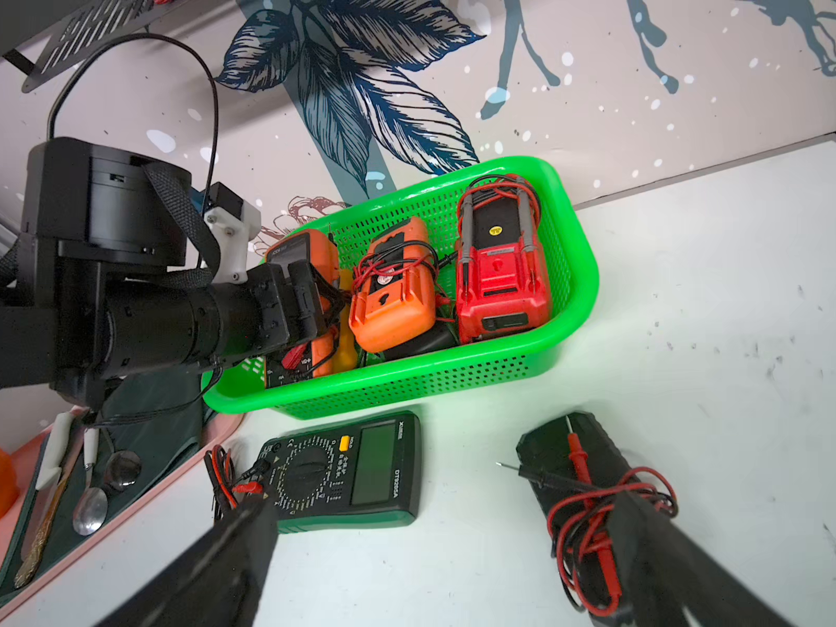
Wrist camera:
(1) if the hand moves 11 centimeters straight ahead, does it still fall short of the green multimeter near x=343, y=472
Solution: yes
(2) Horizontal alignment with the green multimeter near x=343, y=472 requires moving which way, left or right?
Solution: left
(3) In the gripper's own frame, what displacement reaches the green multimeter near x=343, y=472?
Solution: left: 8.6 centimeters, down: 16.7 centimeters, forward: 15.3 centimeters
